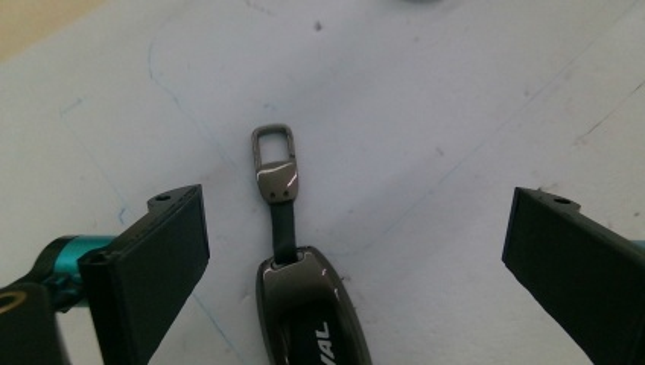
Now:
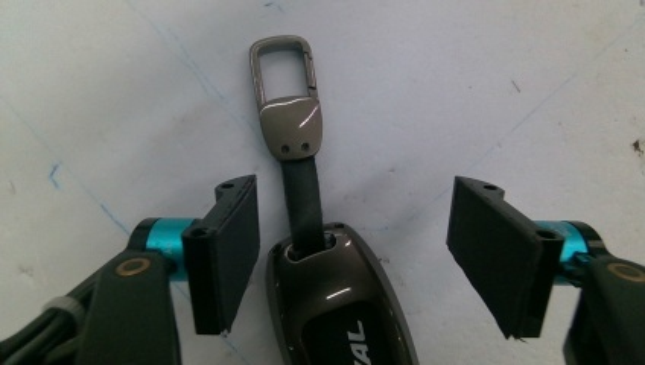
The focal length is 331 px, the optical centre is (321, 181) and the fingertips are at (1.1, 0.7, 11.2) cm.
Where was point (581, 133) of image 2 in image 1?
[494, 183]
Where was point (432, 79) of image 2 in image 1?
[378, 149]
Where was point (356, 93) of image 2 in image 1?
[324, 159]
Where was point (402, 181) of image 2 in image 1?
[358, 219]
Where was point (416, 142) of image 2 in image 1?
[367, 191]
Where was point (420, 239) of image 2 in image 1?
[374, 263]
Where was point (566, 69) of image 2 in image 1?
[477, 139]
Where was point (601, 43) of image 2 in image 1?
[500, 121]
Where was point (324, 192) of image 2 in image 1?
[300, 226]
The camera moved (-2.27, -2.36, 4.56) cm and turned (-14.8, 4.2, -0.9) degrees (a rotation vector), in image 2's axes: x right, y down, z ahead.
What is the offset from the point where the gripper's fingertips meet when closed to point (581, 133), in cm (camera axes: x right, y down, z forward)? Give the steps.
In image 1: (494, 183)
Lens distortion: small
Corrected for the turn = (494, 183) rotated by (14.8, -4.2, 0.9) degrees = (469, 100)
Parallax in x = 469 - 581 = -112 px
Pixels from centre = 469 - 321 = 148 px
Depth = (focal length · move right - pixels from centre · move ahead) / parallax = (331 · (-2.27) - 148 · 4.56) / (-112) = (-751.37 - 674.88) / (-112) = -1426.25 / (-112) = 12.7 cm
Right of the camera ≈ 10.1 cm
Down from the camera ≈ -1.9 cm
Offset = (right, down, depth) - fingertips = (10.1, -1.9, 12.7) - (1.1, 0.7, 11.2) = (9.0, -2.6, 1.5) cm
Between the fingers? no
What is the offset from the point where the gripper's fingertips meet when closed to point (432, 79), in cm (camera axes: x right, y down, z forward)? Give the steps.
In image 1: (378, 149)
Lens distortion: small
Corrected for the turn = (378, 149) rotated by (14.8, -4.2, 0.9) degrees = (357, 60)
Parallax in x = 357 - 432 = -75 px
Pixels from centre = 357 - 321 = 36 px
Depth = (focal length · move right - pixels from centre · move ahead) / parallax = (331 · (-2.27) - 36 · 4.56) / (-75) = (-751.37 - 164.16) / (-75) = -915.53 / (-75) = 12.2 cm
Right of the camera = (x - centre x) · depth / focal length = (432 - 321) · 12.2 / 331 = 4.1 cm
Down from the camera = (y - centre y) · depth / focal length = (79 - 181) · 12.2 / 331 = -3.8 cm
Offset = (right, down, depth) - fingertips = (4.1, -3.8, 12.2) - (1.1, 0.7, 11.2) = (3.0, -4.5, 1.0) cm
Between the fingers? no
